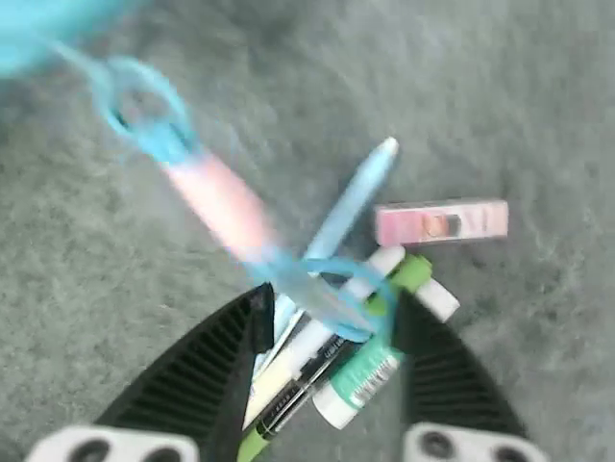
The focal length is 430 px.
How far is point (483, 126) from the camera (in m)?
0.201
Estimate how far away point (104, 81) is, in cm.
17.9
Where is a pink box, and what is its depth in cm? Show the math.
Pixel: (447, 220)
Opposite edges: (375, 226), (507, 217)
Apparent size = sqrt((507 - 375)^2 + (226 - 217)^2) = 132 px
Physical size: about 6.1 cm
Distance = focal length * physical size / apparent size = 430 * 6.1 / 132 = 19.9 cm
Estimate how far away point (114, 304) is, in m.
0.198
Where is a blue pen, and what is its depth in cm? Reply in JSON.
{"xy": [372, 172], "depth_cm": 19.6}
